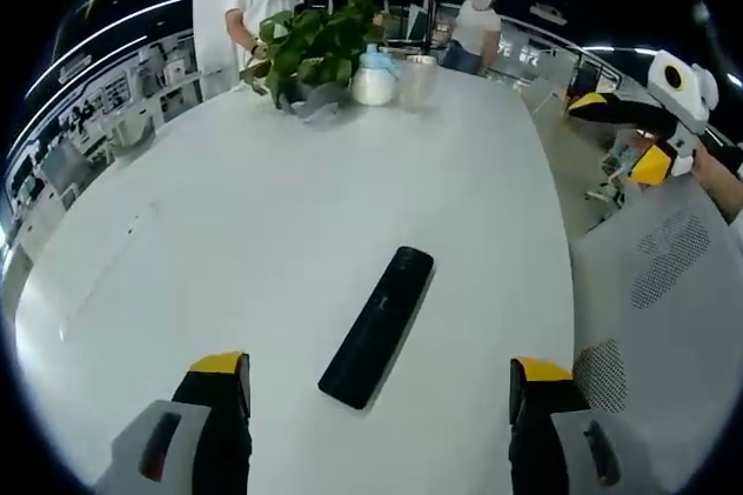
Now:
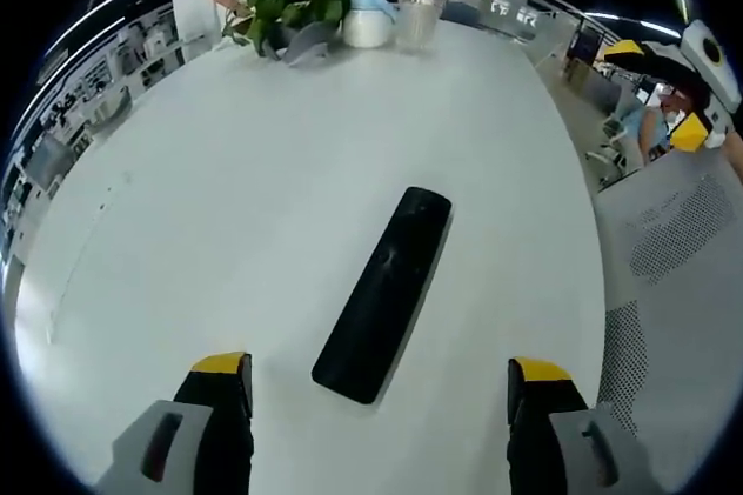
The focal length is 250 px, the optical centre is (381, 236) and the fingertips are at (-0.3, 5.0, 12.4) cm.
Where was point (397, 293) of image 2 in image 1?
[387, 327]
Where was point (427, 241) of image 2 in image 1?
[412, 291]
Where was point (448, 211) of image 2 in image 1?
[431, 265]
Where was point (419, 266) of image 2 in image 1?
[405, 308]
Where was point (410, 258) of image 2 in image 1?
[397, 304]
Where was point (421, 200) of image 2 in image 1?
[410, 257]
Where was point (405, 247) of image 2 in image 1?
[394, 295]
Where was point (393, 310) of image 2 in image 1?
[383, 340]
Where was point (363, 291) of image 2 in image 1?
[361, 324]
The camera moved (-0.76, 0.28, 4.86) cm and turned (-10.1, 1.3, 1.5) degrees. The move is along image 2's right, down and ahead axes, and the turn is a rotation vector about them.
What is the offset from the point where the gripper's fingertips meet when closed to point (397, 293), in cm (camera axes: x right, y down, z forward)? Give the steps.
Same point in image 1: (387, 327)
Lens distortion: too large to triangulate
Estimated depth ≈ 14.5 cm
Right of the camera = (x - centre x) · depth / focal length = (397 - 381) · 14.5 / 250 = 0.9 cm
Down from the camera = (y - centre y) · depth / focal length = (293 - 236) · 14.5 / 250 = 3.3 cm
From the fingertips = (right, down, depth) - fingertips = (0.9, 3.3, 14.5) - (-0.3, 5.0, 12.4) = (1.2, -1.7, 2.1) cm
Between the fingers? no
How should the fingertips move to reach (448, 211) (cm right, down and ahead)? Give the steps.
Same point in image 1: (431, 265)
Lens distortion: small
Without the rotation = (431, 265) rotated by (10.1, -1.3, -1.5) degrees = (425, 220)
Parallax in x = 425 - 448 = -23 px
Pixels from centre = 425 - 381 = 44 px
Depth = (focal length · move right - pixels from centre · move ahead) / parallax = (250 · (-0.76) - 44 · 4.86) / (-23) = (-190 - 213.84) / (-23) = -403.84 / (-23) = 17.6 cm
Right of the camera ≈ 4.8 cm
Down from the camera ≈ -1.9 cm
From the fingertips = (right, down, depth) - fingertips = (4.8, -1.9, 17.6) - (-0.3, 5.0, 12.4) = (5.1, -6.9, 5.2) cm
Between the fingers? no
